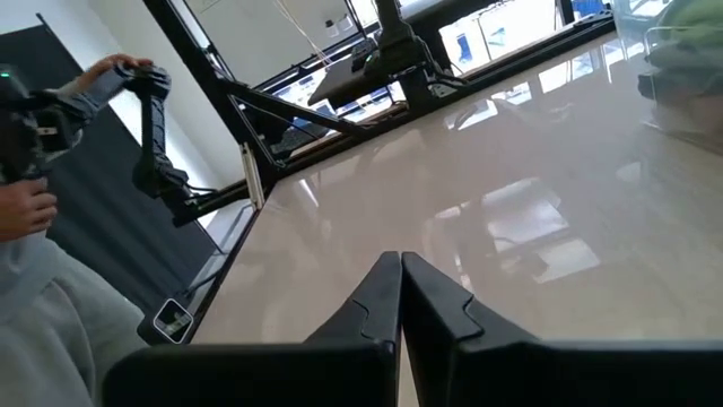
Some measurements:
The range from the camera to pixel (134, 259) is 213.7 cm.
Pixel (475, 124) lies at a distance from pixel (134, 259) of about 222.3 cm.
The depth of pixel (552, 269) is 29.2 cm.
